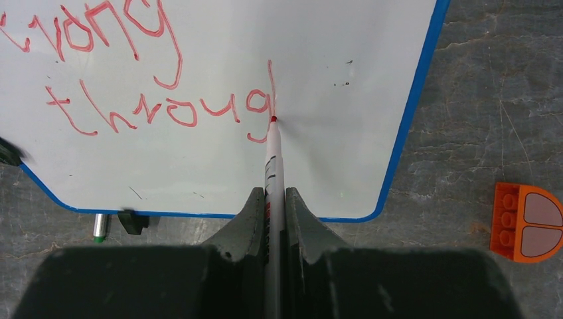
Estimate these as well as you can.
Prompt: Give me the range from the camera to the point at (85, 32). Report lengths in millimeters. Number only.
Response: 152

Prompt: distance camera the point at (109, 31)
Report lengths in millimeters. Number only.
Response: 151

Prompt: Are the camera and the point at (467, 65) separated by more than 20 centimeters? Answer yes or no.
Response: Yes.

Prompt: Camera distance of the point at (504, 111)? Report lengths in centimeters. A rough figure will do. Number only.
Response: 26

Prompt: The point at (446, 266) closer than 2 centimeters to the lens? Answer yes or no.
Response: No.

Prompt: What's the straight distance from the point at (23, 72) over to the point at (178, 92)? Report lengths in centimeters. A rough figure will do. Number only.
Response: 9

